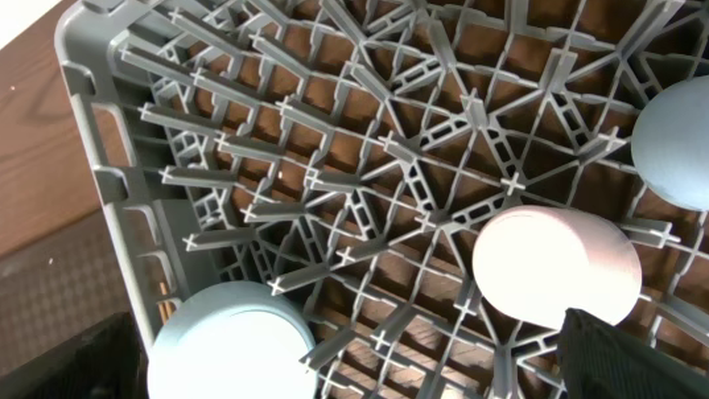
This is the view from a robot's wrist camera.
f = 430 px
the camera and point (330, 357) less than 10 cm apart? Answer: No
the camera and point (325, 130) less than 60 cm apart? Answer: Yes
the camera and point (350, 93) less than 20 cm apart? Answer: No
